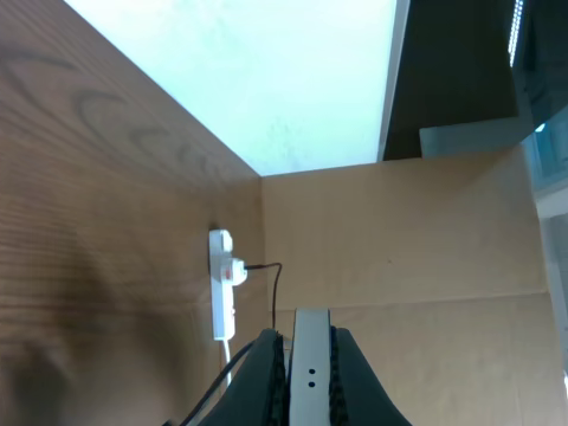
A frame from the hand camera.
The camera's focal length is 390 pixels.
In this image, the depth of point (56, 340) is roughly 36.2 centimeters.
In this image, the depth of point (554, 252) is roughly 301.1 centimeters.
In this image, the depth of point (104, 301) is roughly 43.5 centimeters.
In this image, the depth of point (446, 163) is roughly 106.6 centimeters.
In this image, the depth of point (28, 142) is roughly 35.3 centimeters.
In this image, the depth of point (110, 84) is roughly 48.3 centimeters.
As the crow flies, point (447, 172) to point (56, 340) is 99.8 centimeters.
Going straight from point (446, 163) to point (104, 301) covers 94.4 centimeters.
